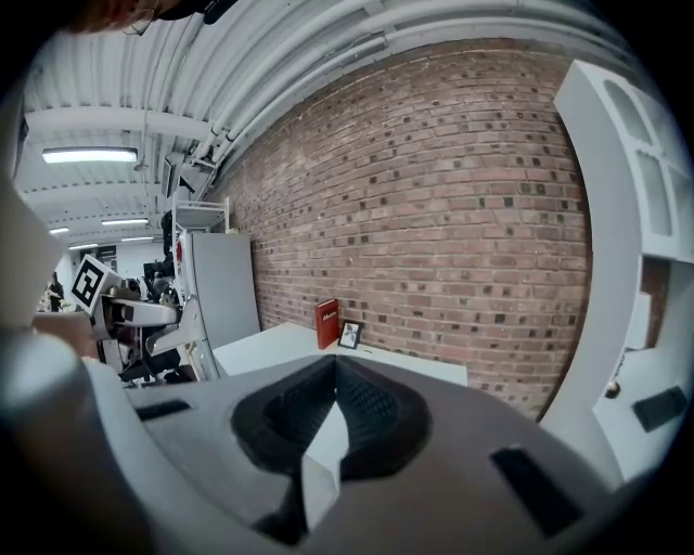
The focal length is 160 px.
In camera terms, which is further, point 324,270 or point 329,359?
point 324,270

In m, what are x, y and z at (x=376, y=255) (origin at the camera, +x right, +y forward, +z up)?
(0.172, 0.787, 0.107)

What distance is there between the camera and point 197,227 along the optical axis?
1776mm

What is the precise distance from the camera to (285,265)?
1.165 metres

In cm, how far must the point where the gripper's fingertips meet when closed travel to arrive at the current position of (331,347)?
83.0

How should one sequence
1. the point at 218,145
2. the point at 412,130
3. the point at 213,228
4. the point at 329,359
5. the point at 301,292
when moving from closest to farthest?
the point at 329,359 < the point at 412,130 < the point at 301,292 < the point at 218,145 < the point at 213,228

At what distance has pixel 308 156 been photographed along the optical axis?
3.036ft

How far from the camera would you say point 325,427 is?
0.402 metres

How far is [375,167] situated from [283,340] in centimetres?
111.0

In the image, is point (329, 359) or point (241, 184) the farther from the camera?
point (241, 184)

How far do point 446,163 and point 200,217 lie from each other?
2.266m

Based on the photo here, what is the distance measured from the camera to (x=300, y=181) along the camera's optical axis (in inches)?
38.75

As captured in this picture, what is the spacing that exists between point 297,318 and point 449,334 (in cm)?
97.4

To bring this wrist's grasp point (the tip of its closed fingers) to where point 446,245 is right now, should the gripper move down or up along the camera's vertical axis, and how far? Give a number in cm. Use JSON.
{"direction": "up", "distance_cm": 18.5}

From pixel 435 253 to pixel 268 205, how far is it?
1.240m

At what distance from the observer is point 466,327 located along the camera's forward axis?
23.40 inches

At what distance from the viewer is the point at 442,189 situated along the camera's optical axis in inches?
22.77

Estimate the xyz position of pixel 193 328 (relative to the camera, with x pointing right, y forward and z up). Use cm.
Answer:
(-116.5, 99.5, -41.0)

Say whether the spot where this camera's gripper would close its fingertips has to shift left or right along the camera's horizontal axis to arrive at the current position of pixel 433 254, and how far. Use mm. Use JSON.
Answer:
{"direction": "right", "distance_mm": 400}

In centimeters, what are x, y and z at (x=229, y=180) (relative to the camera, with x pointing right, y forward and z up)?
(-138.3, 161.1, 119.2)

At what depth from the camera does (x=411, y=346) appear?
0.743m

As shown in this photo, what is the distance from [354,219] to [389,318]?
21.24 inches

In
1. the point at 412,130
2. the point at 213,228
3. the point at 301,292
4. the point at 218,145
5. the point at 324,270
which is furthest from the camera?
the point at 213,228

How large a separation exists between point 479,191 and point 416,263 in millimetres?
410

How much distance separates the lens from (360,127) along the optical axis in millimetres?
713

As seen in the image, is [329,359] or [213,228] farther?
[213,228]

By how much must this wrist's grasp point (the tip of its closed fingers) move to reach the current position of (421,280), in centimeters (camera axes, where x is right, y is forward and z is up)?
(36.2, 58.1, 3.9)
